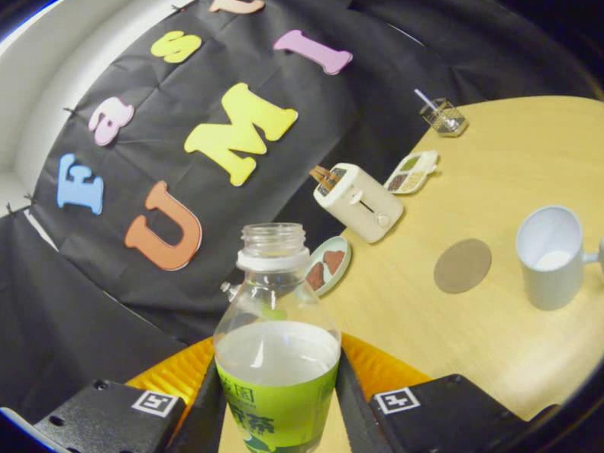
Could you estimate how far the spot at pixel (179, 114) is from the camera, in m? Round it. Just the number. 0.73
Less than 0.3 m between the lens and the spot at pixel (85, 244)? No.
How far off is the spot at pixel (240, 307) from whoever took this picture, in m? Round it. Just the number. 0.10
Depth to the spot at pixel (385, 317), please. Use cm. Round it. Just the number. 36
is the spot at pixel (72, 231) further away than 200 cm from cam No.
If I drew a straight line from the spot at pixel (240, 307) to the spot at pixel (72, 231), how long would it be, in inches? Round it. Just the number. 46
